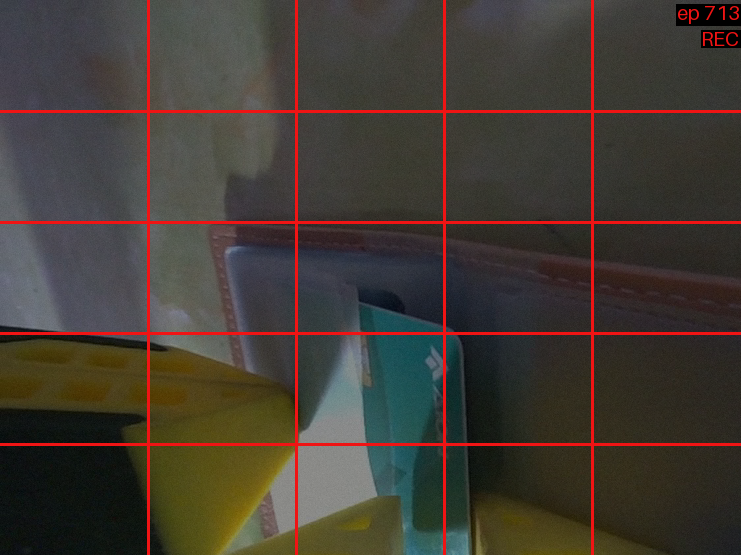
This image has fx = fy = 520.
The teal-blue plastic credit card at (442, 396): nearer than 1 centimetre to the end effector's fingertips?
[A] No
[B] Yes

A

